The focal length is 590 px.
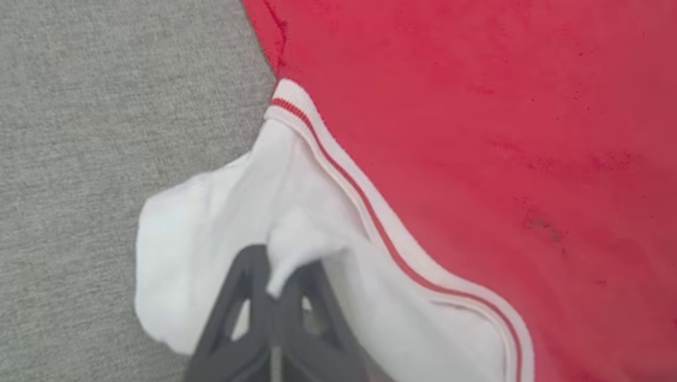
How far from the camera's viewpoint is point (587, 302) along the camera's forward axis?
214mm

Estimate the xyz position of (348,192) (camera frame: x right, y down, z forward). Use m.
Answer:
(0.003, 0.001, 0.198)

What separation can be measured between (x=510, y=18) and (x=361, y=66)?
0.076 metres

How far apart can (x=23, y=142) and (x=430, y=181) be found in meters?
0.138

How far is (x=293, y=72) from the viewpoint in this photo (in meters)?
0.214

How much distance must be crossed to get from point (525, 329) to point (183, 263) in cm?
11.6

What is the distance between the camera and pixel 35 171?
17.5 cm

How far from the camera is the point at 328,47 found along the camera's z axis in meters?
0.227

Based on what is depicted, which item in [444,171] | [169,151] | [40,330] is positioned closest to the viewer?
[40,330]

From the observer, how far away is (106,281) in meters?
0.169

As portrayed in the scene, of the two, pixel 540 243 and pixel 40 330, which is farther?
pixel 540 243

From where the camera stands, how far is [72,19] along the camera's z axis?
0.200 m

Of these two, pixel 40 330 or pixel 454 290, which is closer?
pixel 40 330

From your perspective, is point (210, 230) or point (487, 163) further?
point (487, 163)

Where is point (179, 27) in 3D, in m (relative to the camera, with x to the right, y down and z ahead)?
(-0.058, -0.059, 0.212)

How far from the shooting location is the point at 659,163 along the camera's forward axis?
0.244 m

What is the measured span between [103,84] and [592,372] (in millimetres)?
192

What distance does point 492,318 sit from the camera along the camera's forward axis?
0.197m

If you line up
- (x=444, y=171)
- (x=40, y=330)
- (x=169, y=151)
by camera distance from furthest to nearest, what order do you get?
(x=444, y=171) > (x=169, y=151) > (x=40, y=330)

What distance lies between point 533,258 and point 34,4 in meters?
0.198

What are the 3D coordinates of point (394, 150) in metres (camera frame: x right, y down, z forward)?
(0.020, -0.015, 0.217)

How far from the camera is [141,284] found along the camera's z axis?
159 mm
